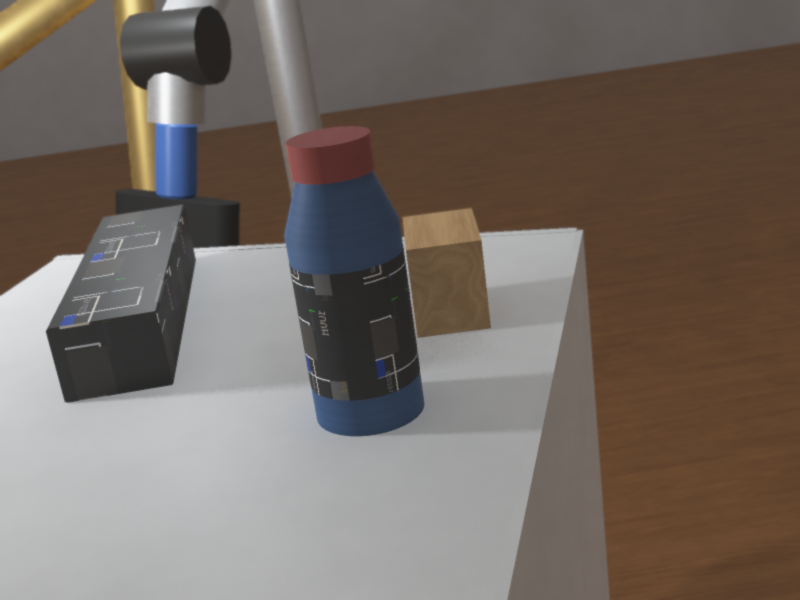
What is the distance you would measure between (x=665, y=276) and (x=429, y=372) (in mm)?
1679

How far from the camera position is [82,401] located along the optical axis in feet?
1.509

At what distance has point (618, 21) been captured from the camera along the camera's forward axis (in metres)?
4.001

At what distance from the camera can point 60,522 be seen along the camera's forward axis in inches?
14.49

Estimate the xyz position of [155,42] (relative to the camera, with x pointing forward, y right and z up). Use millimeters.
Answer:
(996, -227, 239)

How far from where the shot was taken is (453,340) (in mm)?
469

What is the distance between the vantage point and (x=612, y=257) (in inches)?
85.78

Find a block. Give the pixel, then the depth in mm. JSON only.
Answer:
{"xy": [446, 273], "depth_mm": 466}

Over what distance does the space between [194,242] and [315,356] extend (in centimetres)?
67.5

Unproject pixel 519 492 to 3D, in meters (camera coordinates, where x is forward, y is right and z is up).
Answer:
(0.348, 0.039, -0.062)

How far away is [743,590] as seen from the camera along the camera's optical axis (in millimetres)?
1164

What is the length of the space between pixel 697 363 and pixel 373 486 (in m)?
1.406

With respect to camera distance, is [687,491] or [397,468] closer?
[397,468]

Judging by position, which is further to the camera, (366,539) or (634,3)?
(634,3)

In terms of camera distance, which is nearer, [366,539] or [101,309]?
[366,539]

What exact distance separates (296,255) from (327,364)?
1.65 inches

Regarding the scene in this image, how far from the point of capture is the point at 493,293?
515mm

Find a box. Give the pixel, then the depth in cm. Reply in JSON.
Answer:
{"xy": [125, 306], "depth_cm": 46.1}

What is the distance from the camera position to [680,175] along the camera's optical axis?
2.657 metres
